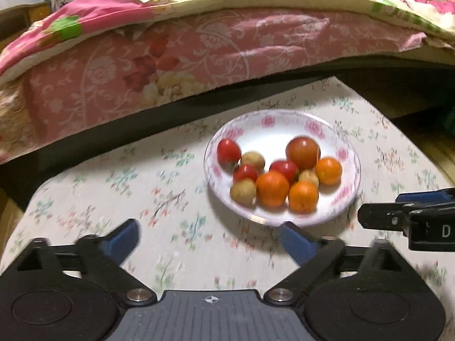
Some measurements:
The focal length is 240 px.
the large red tomato at x=303, y=149, width
I need it in inches. Answer: 1.6 in
How far into the scene is the pale floral cloth at x=135, y=195, counting from the camera? I need it in inches. Answer: About 11.3 in.
